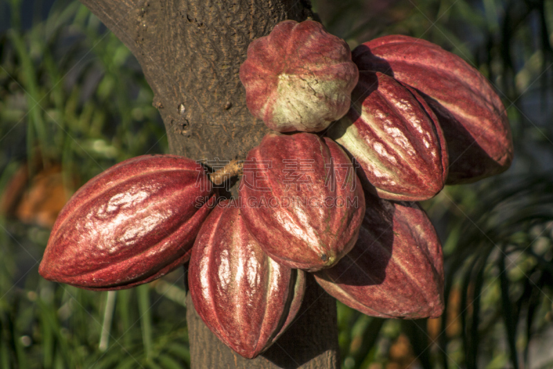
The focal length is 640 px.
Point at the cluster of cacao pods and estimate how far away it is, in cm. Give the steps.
Position in the image: (298, 190)
Edges: (46, 277), (499, 104)
Size in pixels = √((499 - 46)² + (277 - 104)²) = 485 px
Actual size ≈ 40.6 cm
Distance = focal length · actual size / size in pixels = 640 · 40.6 / 485 = 53.6 cm
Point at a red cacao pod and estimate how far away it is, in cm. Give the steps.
Position in the image: (127, 224)
Edges: (44, 277), (204, 174)
Size in pixels = √((204 - 44)² + (277 - 174)²) = 190 px
Actual size ≈ 16.1 cm
Distance = focal length · actual size / size in pixels = 640 · 16.1 / 190 = 54.2 cm
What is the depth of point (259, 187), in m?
0.513
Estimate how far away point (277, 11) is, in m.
0.569
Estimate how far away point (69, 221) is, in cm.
54.6
